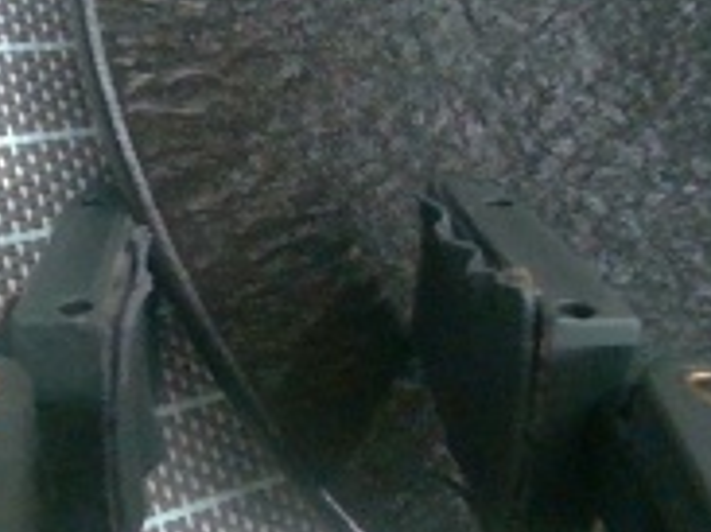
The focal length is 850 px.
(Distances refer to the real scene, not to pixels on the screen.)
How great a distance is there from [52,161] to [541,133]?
0.238 ft

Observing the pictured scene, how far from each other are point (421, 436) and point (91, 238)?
0.132ft

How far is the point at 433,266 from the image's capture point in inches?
3.68

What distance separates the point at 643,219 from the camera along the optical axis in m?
0.145

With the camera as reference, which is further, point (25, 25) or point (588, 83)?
point (588, 83)

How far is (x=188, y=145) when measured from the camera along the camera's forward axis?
0.082m

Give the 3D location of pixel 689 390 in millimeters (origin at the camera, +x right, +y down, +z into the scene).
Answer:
(26, 10, 73)

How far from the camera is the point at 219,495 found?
4.23 inches

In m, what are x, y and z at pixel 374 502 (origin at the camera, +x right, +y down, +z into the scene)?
(0.001, 0.023, 0.083)

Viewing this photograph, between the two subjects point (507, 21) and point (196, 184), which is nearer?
point (196, 184)

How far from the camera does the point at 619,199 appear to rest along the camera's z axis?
14.2cm

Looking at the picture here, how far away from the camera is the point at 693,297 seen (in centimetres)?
14.7

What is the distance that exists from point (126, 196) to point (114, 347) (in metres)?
0.015

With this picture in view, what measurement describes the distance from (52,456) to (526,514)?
0.041m

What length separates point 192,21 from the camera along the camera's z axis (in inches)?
3.37

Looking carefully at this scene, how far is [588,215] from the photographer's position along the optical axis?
13.5 centimetres

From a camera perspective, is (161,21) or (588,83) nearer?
(161,21)

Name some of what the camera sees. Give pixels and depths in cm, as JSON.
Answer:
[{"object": "plate", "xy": [588, 5], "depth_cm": 15.2}]
